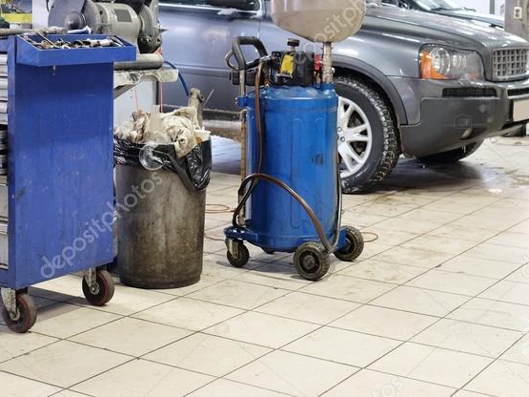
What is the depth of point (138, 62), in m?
4.04
